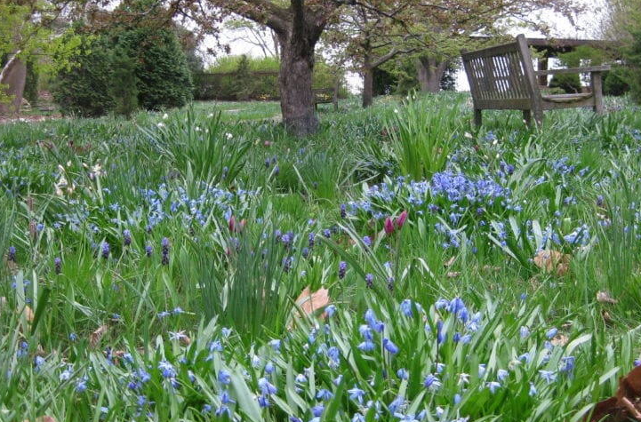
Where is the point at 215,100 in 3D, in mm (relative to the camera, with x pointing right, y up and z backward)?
(-4253, 4472, -29299)

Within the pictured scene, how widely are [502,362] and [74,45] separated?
15130 mm

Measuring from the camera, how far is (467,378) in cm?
164

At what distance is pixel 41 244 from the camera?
3.29 m

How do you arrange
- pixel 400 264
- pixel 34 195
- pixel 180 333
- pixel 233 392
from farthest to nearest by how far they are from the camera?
pixel 34 195 → pixel 400 264 → pixel 180 333 → pixel 233 392

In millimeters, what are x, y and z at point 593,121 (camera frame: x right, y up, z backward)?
(2828, 930, -7386)

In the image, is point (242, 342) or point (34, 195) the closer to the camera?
point (242, 342)

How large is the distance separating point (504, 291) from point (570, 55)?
82.4 feet

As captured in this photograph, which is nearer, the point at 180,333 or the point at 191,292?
the point at 180,333

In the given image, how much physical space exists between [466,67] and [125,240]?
6.80 metres

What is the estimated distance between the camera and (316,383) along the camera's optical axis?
1.71m

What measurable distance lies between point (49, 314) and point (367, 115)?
9917 mm

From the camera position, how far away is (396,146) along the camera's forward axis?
4832mm

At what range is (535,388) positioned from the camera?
1.59m

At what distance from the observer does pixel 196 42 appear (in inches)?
366

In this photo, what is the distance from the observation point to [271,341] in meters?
1.83

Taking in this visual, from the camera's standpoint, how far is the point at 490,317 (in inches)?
77.0

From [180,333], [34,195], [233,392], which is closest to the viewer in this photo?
[233,392]

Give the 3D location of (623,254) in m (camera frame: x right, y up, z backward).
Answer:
(1.08, -0.16, -2.54)

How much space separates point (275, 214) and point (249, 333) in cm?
135

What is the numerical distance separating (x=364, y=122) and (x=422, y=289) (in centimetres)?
769

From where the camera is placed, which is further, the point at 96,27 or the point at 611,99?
the point at 611,99

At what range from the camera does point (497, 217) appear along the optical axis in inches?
133
